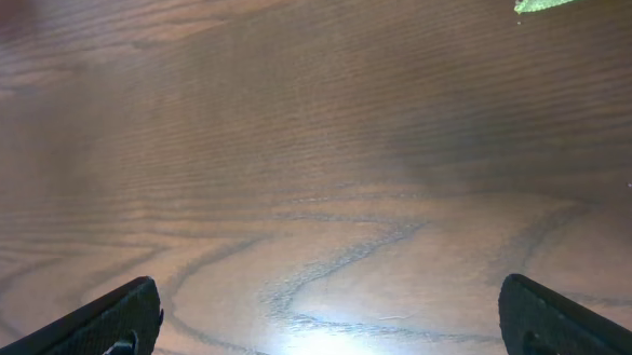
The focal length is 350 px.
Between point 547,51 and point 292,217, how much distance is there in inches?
7.30

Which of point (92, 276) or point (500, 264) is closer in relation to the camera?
point (500, 264)

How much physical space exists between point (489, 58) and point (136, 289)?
21.8cm

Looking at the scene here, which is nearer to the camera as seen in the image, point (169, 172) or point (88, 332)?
point (88, 332)

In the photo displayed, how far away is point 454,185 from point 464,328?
8.0 cm

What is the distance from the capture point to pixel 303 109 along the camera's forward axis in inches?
9.84

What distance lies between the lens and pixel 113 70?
33.0 cm

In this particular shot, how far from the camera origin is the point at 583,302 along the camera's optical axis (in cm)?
17.2

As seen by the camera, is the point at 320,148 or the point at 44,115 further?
the point at 44,115

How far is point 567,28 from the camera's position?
196 millimetres

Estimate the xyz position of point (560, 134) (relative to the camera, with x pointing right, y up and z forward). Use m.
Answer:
(0.135, 0.024, 0.189)

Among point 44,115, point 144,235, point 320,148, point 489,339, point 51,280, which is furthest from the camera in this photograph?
point 44,115

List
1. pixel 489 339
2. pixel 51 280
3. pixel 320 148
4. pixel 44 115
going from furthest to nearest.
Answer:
pixel 44 115 > pixel 51 280 > pixel 320 148 > pixel 489 339

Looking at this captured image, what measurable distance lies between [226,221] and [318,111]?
0.340ft

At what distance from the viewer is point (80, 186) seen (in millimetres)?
319

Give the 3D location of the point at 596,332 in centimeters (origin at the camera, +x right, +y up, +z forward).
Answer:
(5.2, -2.9, 6.3)

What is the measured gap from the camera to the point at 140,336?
9.0 cm

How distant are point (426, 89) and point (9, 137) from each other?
418mm

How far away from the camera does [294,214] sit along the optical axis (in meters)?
0.239

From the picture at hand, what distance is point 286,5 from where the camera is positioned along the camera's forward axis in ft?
0.888

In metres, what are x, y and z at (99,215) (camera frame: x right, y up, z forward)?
(-0.186, -0.032, 0.304)

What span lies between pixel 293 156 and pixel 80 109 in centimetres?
23.4

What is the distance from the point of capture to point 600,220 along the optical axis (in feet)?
0.576
